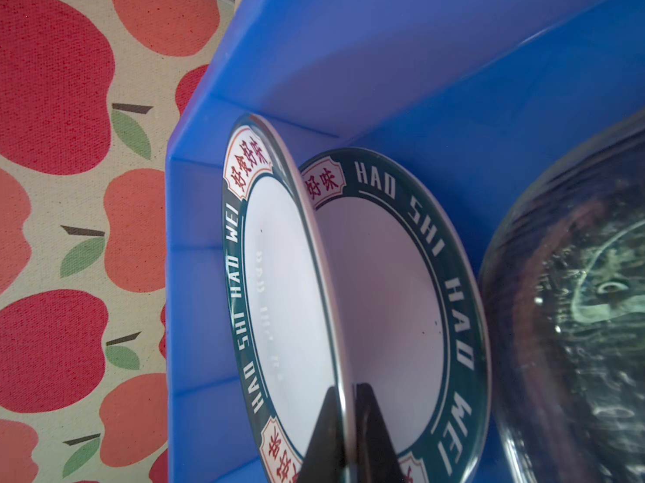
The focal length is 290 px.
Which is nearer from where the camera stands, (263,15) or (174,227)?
(263,15)

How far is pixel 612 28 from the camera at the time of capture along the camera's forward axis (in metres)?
0.091

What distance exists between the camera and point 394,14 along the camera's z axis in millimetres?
100

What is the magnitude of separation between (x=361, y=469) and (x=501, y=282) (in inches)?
2.89

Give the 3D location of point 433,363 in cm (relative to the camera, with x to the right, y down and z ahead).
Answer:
(4.7, 4.8, 12.0)

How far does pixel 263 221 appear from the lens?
0.167 metres

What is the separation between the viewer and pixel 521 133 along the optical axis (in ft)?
0.379

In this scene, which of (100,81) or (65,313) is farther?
(65,313)

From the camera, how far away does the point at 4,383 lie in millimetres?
448

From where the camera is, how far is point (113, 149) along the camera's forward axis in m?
0.430

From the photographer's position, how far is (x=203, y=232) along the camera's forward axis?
0.760ft

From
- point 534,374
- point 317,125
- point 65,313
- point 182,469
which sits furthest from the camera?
point 65,313

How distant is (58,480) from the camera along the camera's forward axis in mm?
533

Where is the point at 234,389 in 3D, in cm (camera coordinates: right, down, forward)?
(-6.6, 10.6, 23.3)

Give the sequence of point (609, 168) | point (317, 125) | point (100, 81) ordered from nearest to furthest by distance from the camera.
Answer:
point (609, 168) < point (317, 125) < point (100, 81)

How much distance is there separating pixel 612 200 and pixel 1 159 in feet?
1.809

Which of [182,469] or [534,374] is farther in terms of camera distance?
[182,469]

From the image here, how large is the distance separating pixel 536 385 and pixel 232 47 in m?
0.164

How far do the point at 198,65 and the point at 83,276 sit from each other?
336 mm

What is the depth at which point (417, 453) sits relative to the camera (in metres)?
0.125

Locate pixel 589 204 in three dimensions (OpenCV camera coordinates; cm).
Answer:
(7.9, -1.0, 7.9)

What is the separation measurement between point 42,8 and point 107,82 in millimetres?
80

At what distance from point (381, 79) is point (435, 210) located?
0.066 metres
